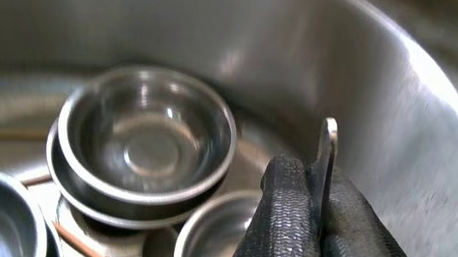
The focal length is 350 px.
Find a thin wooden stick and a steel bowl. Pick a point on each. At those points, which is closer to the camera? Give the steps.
Thin wooden stick: at (71, 239), depth ≈ 28.6 cm
Steel bowl: at (148, 134), depth ≈ 37.0 cm
Compare the depths: 28.6 < 37.0
Closer: thin wooden stick
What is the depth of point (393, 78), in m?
0.267
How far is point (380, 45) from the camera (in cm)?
27.8
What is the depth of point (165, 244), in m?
0.312
